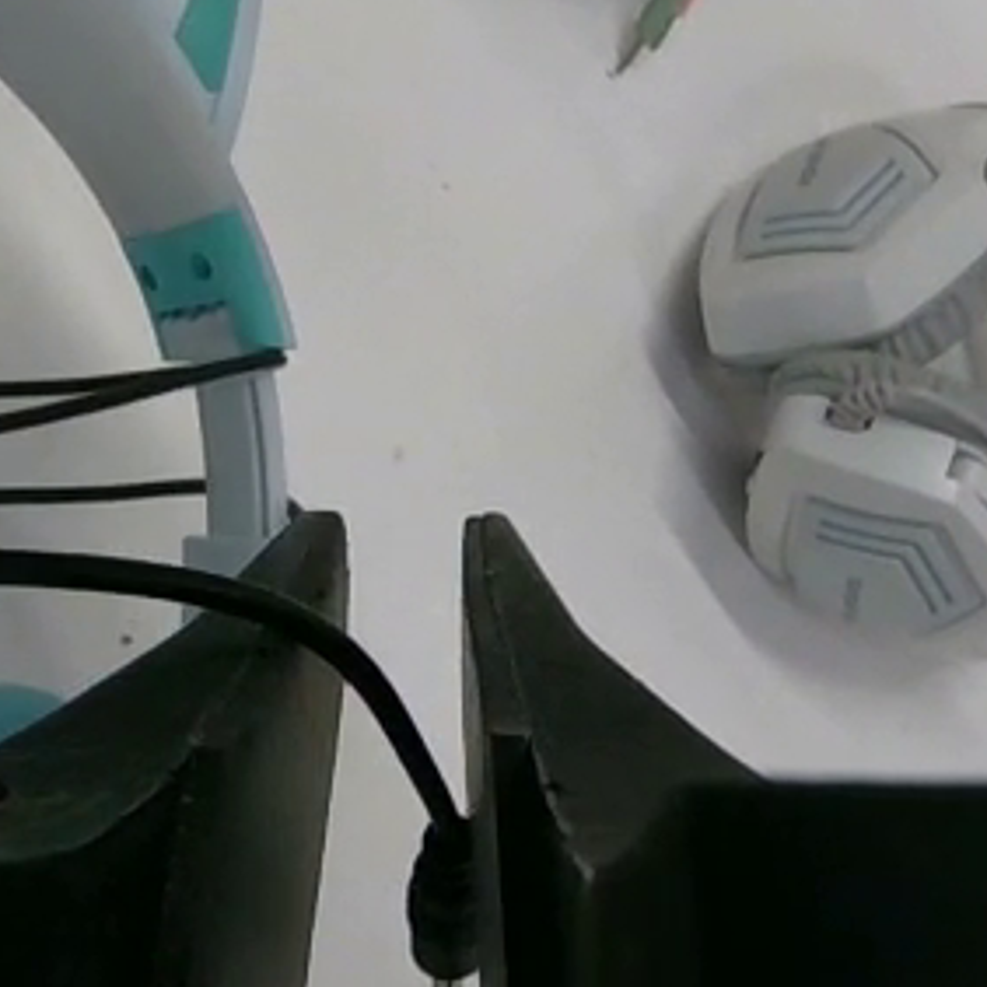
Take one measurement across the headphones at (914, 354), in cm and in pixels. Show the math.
Real size ≈ 15.8 cm
Edge pixels: (871, 127), (966, 622)
Apparent size = √((966 - 871)² + (622 - 127)²) = 504 px
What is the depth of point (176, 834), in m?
0.07
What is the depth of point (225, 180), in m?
0.20
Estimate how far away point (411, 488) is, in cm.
38.1
